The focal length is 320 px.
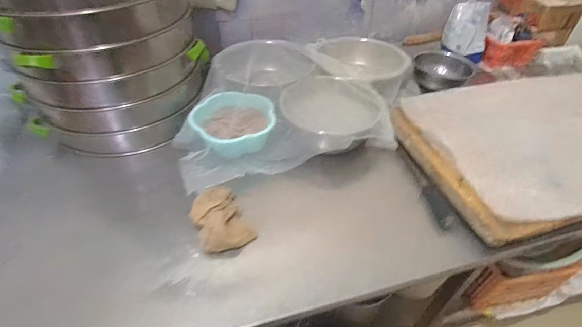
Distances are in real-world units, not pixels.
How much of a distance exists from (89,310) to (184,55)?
909mm

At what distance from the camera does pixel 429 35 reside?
68.78 inches

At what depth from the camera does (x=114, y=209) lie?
3.545ft

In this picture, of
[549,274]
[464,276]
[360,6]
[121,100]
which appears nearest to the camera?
[464,276]

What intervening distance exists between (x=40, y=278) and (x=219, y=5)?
1181 millimetres

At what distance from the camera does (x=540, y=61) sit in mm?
1576

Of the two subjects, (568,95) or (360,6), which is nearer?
(568,95)

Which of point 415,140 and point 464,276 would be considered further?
point 415,140

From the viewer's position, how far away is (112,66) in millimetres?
936

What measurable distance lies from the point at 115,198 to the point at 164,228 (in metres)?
0.22

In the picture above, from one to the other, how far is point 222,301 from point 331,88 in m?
0.74

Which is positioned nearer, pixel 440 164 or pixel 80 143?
pixel 440 164

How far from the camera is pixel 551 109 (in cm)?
99.8

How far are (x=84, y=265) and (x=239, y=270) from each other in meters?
0.65

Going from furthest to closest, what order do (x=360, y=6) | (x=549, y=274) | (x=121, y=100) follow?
(x=360, y=6) > (x=549, y=274) > (x=121, y=100)

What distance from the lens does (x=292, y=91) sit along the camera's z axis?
3.561 feet

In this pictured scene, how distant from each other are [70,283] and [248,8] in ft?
4.14

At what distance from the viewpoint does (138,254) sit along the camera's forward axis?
1.17 meters

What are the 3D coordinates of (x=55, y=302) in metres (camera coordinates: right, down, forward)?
(-0.755, 0.444, 1.017)

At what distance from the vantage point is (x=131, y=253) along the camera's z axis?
115.5cm

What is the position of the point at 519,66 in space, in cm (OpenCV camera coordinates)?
(111.3, -47.2, 154.7)

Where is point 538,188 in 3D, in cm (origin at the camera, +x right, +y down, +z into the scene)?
(65.3, 6.7, 83.9)

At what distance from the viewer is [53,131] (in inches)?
39.40
